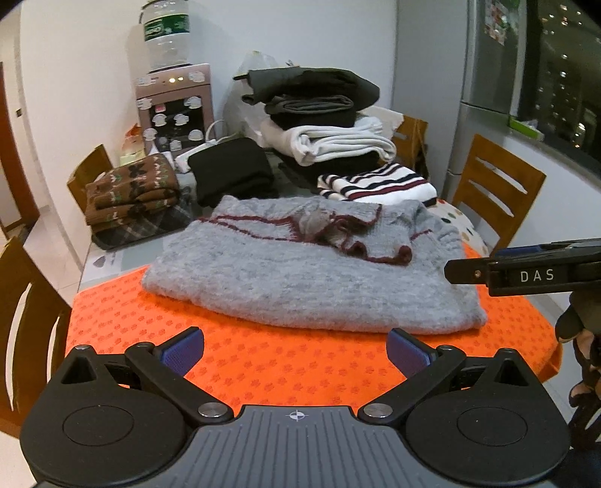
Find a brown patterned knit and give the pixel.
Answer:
[131, 192]

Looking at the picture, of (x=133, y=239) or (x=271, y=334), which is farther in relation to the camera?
(x=133, y=239)

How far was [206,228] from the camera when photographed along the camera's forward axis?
47.1 centimetres

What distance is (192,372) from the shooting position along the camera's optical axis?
326mm

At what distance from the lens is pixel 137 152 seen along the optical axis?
0.90 metres

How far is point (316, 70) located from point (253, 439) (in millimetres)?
692

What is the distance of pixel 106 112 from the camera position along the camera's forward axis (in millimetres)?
836

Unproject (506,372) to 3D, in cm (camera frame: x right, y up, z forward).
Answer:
(7.4, -3.9, 7.2)

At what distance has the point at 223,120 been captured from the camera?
1007mm

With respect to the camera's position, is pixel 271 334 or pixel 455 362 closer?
pixel 455 362

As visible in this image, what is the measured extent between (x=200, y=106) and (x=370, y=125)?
59.1 cm

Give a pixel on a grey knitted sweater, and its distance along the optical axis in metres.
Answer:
[300,270], 0.388 metres

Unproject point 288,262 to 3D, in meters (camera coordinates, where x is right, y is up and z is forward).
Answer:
(-0.011, -0.002, 0.405)

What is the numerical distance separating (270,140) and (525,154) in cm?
155.2

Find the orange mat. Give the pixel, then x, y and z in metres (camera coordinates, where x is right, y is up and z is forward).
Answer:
(150,323), at (-0.224, -0.095, 0.383)

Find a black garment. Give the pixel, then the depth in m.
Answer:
(233, 169), 0.586 m

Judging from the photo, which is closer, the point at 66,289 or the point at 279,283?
the point at 279,283

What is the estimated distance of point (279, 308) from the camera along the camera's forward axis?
0.36 metres

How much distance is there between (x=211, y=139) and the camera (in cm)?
94.3

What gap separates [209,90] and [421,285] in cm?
91.2

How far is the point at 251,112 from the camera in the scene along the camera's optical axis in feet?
2.92
